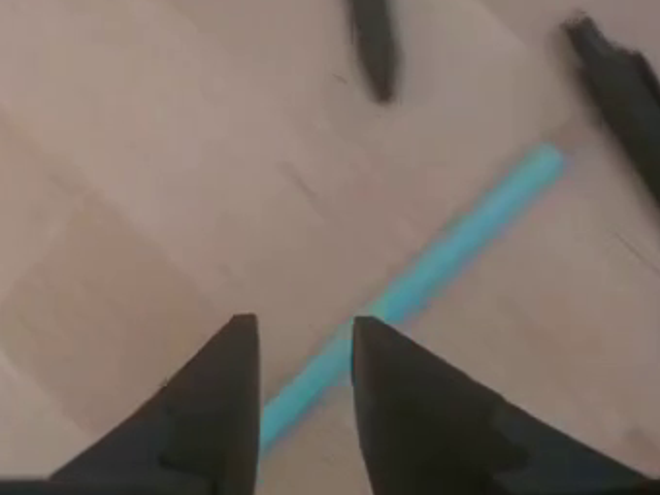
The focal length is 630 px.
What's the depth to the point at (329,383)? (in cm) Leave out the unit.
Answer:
15
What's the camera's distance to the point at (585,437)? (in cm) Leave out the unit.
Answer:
6
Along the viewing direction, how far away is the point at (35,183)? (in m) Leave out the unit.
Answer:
0.15
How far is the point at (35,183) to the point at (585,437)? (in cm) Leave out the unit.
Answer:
14
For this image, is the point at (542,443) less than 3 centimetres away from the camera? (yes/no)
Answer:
no
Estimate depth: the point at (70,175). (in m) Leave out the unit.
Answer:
0.15
